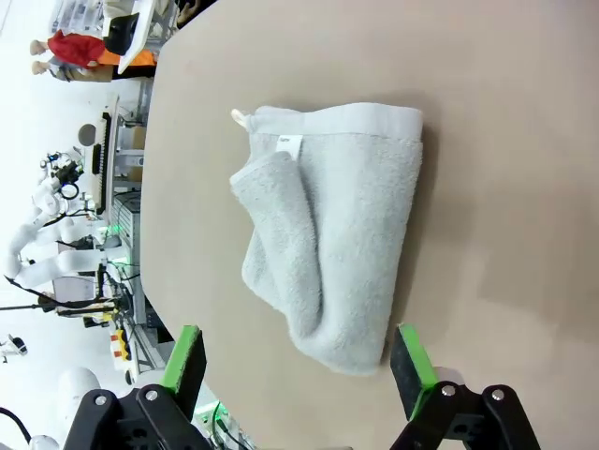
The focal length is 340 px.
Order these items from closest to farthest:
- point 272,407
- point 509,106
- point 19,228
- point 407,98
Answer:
1. point 509,106
2. point 407,98
3. point 272,407
4. point 19,228

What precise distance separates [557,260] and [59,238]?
2.536m

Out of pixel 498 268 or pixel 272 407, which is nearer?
pixel 498 268

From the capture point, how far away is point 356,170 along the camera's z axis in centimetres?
19.9

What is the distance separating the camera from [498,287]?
15.9 cm

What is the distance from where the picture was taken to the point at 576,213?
0.125m

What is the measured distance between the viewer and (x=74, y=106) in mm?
3321

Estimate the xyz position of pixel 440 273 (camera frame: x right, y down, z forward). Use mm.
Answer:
(82, 24, 187)

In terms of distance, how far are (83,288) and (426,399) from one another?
2.441m

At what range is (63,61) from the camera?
2.437 metres

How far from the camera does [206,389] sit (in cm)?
70.5

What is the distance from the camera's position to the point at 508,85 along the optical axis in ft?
0.484

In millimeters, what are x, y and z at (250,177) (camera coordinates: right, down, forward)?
(-39, -41, 254)

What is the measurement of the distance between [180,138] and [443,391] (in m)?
0.542

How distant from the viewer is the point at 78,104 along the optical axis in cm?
334.9

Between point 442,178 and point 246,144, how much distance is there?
0.231 m

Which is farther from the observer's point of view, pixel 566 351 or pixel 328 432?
pixel 328 432

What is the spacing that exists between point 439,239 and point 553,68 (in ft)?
0.390

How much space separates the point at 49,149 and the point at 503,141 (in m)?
4.461

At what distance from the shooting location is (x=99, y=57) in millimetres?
2573

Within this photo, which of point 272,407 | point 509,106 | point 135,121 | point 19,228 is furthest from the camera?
point 135,121

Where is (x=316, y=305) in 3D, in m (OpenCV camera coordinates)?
(0.011, 0.050, 0.230)
